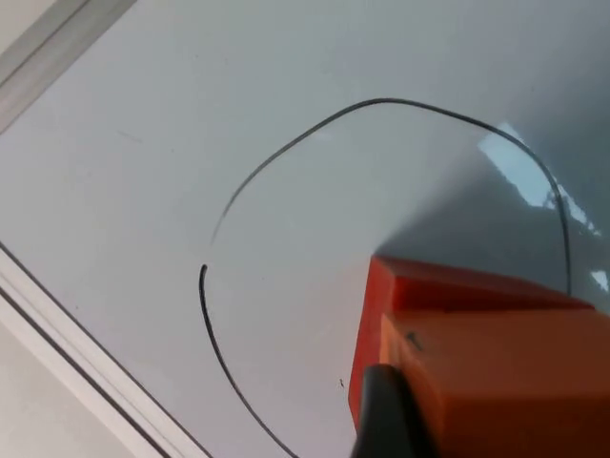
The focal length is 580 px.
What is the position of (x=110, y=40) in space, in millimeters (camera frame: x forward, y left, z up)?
(195, 66, 66)

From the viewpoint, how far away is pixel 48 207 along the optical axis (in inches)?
7.76

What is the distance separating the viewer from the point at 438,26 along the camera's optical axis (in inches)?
7.74

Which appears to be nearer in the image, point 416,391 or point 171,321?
point 416,391

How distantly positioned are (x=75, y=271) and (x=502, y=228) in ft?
0.475

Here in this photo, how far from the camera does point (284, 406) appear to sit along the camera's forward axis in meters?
0.200

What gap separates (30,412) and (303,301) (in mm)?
102

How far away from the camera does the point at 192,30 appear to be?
0.641 feet

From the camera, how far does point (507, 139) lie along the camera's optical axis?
19.8 centimetres

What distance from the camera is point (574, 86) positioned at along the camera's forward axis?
19.8 cm

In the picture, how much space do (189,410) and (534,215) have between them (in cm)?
13.5

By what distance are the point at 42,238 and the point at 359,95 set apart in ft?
0.383

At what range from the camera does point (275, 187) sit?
0.197m

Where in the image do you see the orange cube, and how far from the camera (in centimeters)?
[515,383], 9.8 centimeters

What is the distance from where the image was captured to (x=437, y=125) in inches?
7.78

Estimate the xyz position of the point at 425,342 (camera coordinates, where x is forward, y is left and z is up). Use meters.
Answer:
(0.116, -0.023, -0.020)

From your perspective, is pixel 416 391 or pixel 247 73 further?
pixel 247 73

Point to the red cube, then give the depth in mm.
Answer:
(448, 286), 147 mm
